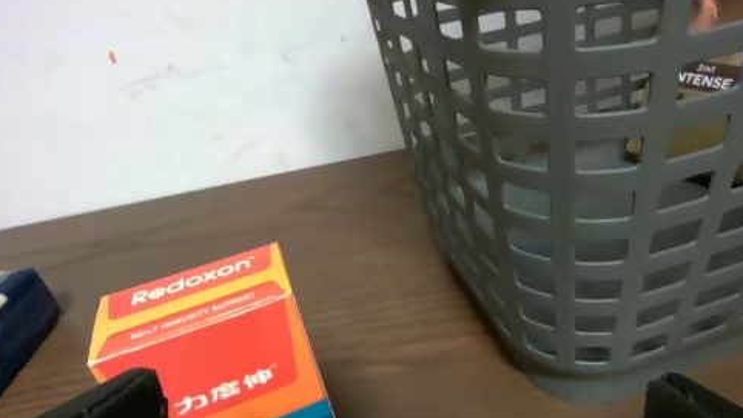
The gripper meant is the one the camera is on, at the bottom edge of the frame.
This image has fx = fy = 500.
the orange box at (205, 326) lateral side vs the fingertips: Left
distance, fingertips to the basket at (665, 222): 0.148 m
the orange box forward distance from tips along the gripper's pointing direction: 0.064 m
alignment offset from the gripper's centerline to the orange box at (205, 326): Left by 0.067 m, down by 0.033 m
